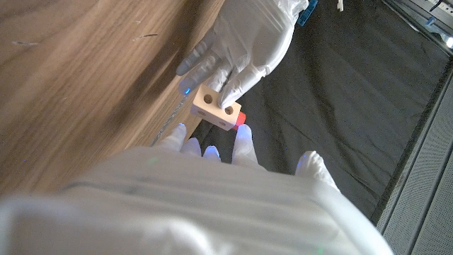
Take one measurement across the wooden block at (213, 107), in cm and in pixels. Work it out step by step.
Real size ≈ 6.2 cm
Endpoints: (194, 97), (237, 119)
Apparent size = √((237 - 194)² + (119 - 97)²) = 48 px
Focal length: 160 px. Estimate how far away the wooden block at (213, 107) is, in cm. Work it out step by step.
Distance from the camera = focal length × real size / apparent size = 160 × 6.2 / 48 = 20.7 cm
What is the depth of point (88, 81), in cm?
16.5
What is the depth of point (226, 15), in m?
0.218
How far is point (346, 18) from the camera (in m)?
0.756
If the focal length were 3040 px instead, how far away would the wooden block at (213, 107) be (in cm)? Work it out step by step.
Distance from the camera = focal length × real size / apparent size = 3040 × 6.2 / 48 = 392.7 cm
